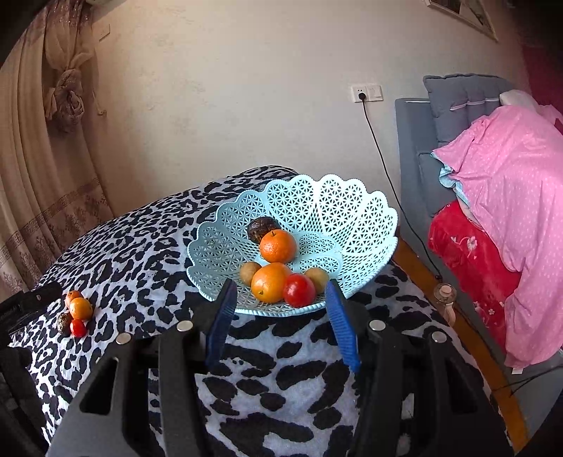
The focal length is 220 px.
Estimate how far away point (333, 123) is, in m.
0.962
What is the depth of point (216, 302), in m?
0.095
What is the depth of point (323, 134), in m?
0.986
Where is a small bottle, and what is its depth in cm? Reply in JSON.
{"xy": [444, 292], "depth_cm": 64.9}
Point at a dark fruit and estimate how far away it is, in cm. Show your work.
Pixel: (260, 226)
Opposite edges: (248, 237), (274, 219)
Apparent size = √((274 − 248)² + (237 − 219)²) = 32 px
True size ≈ 3.8 cm
Depth = focal length × true size ÷ apparent size = 220 × 3.8 ÷ 32 = 26.1 cm
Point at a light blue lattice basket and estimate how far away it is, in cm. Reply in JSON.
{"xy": [343, 227], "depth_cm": 25.9}
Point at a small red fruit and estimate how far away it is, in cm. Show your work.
Pixel: (299, 292)
Opposite edges: (284, 287), (316, 295)
Apparent size = √((316 − 284)² + (295 − 287)²) = 33 px
True size ≈ 2.7 cm
Depth = focal length × true size ÷ apparent size = 220 × 2.7 ÷ 33 = 18.0 cm
